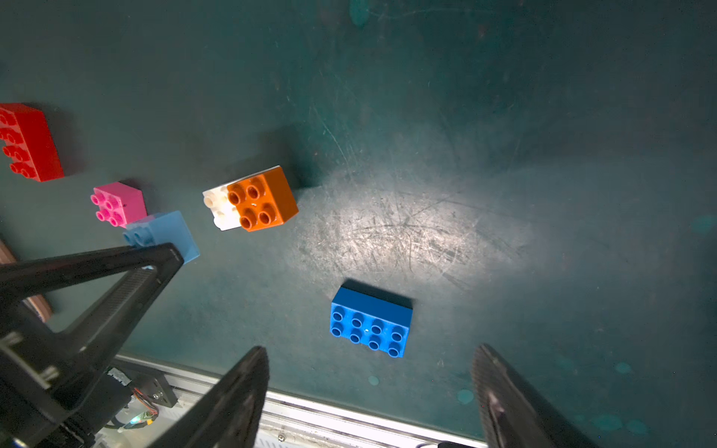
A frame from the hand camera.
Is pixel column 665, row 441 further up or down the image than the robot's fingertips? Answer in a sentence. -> In the image, pixel column 665, row 441 appears further down.
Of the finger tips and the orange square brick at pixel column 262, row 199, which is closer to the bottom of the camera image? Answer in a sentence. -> The finger tips are nearer the bottom of the camera image than the orange square brick at pixel column 262, row 199.
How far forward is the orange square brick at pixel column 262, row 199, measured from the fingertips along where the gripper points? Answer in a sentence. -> Only counting the approach direction, the orange square brick at pixel column 262, row 199 is forward of the fingertip plane by 3.4 in.
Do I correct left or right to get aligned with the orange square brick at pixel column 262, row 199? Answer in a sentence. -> In the photo, the orange square brick at pixel column 262, row 199 is found to the left of the gripper.
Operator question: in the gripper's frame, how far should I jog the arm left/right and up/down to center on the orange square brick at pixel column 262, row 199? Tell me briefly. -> Move the gripper 2.5 in left and 1.1 in up.
